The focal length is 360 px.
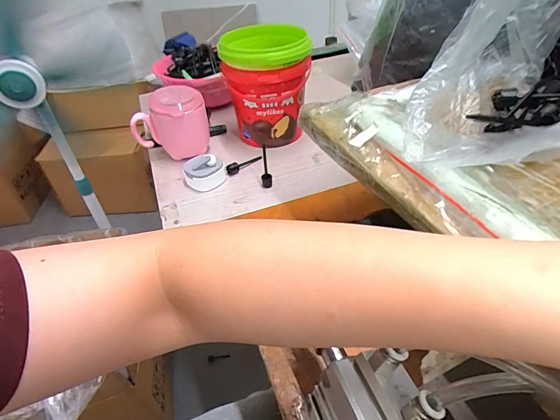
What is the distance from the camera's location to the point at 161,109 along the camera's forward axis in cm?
51.1

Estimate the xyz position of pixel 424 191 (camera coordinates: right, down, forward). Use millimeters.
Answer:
(98, -12, 246)

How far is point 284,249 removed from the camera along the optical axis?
0.169 meters

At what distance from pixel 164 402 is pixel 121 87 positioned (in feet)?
3.090

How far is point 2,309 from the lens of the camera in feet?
0.487

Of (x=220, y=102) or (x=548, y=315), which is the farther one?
(x=220, y=102)

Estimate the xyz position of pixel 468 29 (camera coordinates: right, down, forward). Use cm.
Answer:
(10.7, -10.2, 20.6)

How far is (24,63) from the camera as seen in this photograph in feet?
2.575

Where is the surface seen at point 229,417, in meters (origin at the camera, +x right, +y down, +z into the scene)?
(-0.065, 0.267, 0.469)

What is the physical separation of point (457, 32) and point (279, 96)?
13.14 inches

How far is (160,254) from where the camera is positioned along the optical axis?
188mm

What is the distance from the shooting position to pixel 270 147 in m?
0.584

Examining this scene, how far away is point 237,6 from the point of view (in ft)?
4.648

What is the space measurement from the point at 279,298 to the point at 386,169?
0.521 feet

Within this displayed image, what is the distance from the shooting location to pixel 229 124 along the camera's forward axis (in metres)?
0.716

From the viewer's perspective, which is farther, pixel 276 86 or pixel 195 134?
pixel 195 134

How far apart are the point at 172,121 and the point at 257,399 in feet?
1.346

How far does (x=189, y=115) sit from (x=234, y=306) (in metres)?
0.415

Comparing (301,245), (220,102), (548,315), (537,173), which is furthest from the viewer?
(220,102)

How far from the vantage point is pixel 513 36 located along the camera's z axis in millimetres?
329

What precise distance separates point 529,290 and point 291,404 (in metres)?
0.217

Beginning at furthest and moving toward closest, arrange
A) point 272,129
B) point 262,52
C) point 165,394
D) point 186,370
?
point 186,370, point 165,394, point 272,129, point 262,52

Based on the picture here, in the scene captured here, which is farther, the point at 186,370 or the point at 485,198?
the point at 186,370
